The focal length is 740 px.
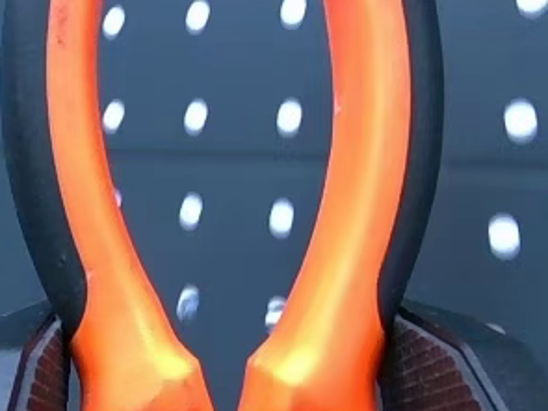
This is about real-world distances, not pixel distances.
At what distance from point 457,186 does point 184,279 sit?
0.063 m

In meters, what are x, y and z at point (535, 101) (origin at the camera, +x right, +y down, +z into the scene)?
(0.049, -0.020, 0.153)

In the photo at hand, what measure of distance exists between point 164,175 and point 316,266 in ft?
0.305

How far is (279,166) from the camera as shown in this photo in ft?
0.547

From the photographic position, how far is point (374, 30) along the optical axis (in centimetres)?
8.7

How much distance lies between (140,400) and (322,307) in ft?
0.076

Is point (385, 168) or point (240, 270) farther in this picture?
point (240, 270)

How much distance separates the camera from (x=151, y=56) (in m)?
0.176

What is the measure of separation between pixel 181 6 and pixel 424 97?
0.100 meters

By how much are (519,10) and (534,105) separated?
19 millimetres

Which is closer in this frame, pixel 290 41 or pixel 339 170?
pixel 339 170

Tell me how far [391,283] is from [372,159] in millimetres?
14

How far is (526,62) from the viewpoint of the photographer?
0.153 metres

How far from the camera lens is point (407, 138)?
8.7 centimetres

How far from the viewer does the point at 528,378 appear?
0.252ft

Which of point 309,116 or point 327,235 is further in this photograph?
point 309,116

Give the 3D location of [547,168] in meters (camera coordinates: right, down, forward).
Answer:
(0.052, -0.007, 0.152)

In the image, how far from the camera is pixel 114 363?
3.10 inches

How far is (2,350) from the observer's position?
0.074m

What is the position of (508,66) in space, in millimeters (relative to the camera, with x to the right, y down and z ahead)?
(45, -27, 154)

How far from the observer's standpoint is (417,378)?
0.085 meters
